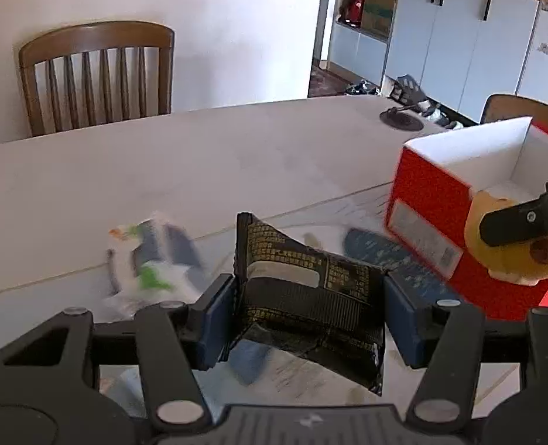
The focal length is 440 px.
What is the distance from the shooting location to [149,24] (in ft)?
3.609

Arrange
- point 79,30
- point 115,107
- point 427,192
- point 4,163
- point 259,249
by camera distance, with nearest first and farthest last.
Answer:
point 259,249 < point 427,192 < point 4,163 < point 79,30 < point 115,107

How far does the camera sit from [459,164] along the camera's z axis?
0.509 meters

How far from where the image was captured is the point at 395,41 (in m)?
2.609

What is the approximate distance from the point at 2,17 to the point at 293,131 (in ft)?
2.938

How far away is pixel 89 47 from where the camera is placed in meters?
1.063

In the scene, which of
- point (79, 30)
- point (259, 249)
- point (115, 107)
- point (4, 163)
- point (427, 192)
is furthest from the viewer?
point (115, 107)

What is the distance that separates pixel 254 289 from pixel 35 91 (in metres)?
1.169

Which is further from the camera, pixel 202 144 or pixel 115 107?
pixel 115 107

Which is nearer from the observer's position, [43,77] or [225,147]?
[225,147]

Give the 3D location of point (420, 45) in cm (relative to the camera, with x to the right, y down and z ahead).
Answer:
(89.9, -108.8, 245.0)

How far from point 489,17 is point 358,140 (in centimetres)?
190.8

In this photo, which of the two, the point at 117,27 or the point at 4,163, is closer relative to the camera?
the point at 4,163

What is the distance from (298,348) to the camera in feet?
0.440

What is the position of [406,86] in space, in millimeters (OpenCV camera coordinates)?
(222, -229, 695)

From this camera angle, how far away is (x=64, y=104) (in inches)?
45.08

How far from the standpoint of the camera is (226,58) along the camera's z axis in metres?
1.362

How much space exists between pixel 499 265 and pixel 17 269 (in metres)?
0.416

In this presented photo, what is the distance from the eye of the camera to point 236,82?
1432 millimetres

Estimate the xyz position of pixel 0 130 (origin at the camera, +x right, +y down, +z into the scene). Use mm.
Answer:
(-813, -246, 1094)

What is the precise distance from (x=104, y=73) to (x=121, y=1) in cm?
21.5

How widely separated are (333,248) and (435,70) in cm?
235.3

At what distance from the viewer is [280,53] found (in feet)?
4.753
